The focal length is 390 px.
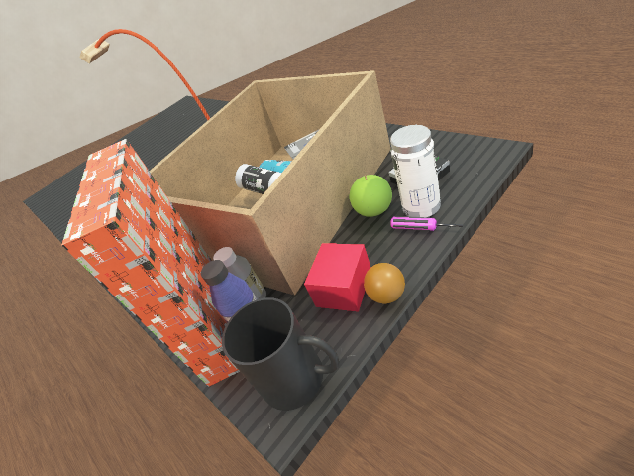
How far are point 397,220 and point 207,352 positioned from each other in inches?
13.86

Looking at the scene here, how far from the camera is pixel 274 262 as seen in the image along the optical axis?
0.574m

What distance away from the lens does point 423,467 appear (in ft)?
3.341

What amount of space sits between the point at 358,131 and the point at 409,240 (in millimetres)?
222

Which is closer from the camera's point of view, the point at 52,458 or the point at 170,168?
the point at 170,168

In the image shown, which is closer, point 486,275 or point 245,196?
point 245,196

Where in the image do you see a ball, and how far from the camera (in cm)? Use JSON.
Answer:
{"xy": [383, 283], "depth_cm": 52.2}

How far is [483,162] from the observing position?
2.343 feet

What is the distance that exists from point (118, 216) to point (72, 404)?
1.519 meters

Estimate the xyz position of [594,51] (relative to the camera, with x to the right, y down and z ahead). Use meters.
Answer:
(1.554, -1.045, 2.202)

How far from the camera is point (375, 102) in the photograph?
0.747 metres

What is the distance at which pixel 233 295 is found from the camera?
485 millimetres

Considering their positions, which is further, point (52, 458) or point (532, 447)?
point (52, 458)

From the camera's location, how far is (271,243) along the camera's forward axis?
554 millimetres

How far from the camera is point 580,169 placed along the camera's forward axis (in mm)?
1599

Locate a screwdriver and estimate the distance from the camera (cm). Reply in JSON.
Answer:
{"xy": [417, 223], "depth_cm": 62.9}

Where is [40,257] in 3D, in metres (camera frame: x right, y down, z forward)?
(-1.707, 0.119, 2.427)

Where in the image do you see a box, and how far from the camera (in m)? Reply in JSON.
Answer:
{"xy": [147, 258], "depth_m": 0.399}

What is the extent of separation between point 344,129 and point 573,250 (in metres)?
1.090

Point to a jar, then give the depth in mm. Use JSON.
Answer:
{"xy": [415, 171], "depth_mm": 588}

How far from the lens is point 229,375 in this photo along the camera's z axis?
548 millimetres
